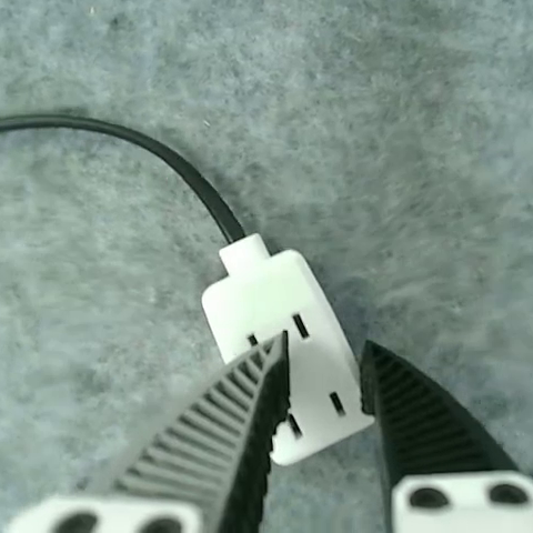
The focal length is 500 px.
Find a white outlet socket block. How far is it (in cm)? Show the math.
Location: (270, 294)
Edges: (233, 244), (331, 443)
Size in pixels = √((331 − 233)² + (443 − 244)²) = 222 px
Physical size ≈ 5.6 cm
Depth = focal length × physical size ÷ size in pixels = 500 × 5.6 ÷ 222 = 12.6 cm
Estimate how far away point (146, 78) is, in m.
0.134
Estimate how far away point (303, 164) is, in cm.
14.0
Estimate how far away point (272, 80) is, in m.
0.139
